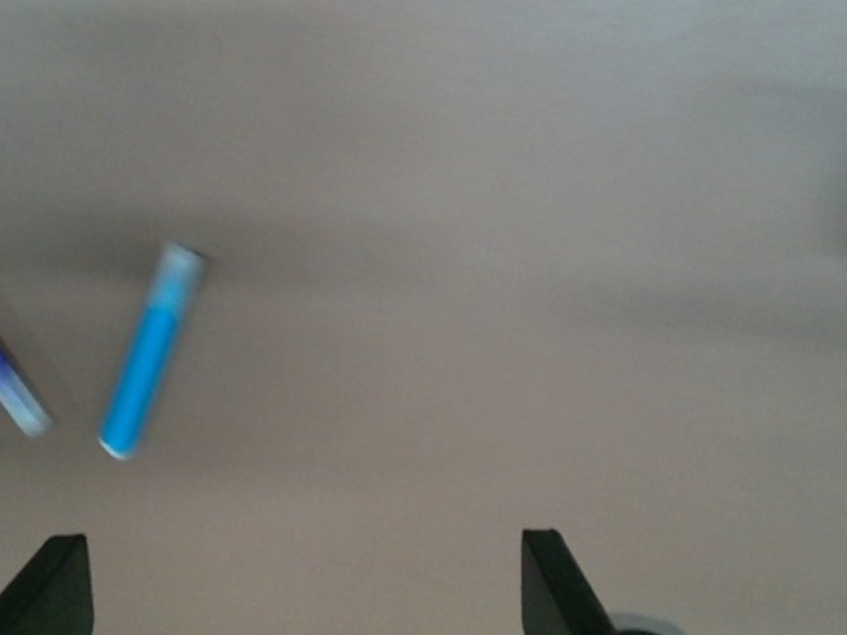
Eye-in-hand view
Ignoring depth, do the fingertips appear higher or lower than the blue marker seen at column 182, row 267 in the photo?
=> lower
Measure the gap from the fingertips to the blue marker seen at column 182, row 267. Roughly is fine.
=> approx. 0.24 meters
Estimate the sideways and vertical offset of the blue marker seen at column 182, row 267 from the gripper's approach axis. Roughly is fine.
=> left: 0.08 meters and up: 0.04 meters
